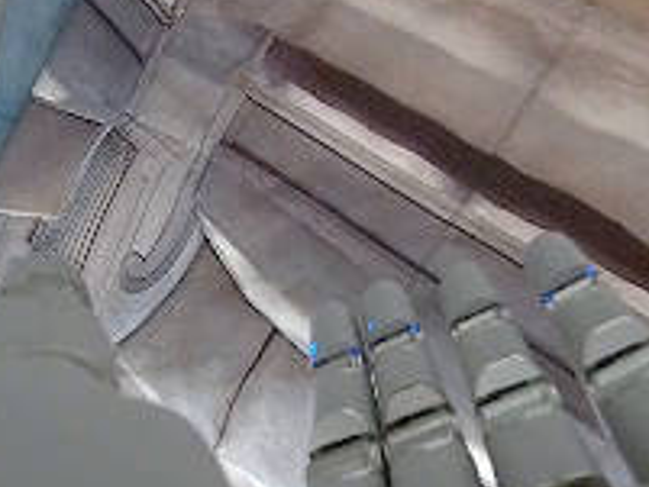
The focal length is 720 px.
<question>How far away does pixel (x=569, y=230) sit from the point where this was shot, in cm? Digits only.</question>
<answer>61.9</answer>
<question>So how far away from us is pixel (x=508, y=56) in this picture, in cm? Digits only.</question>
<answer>69.2</answer>
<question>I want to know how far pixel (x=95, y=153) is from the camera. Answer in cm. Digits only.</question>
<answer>97.3</answer>
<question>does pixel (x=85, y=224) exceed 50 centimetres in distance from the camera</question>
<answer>yes</answer>
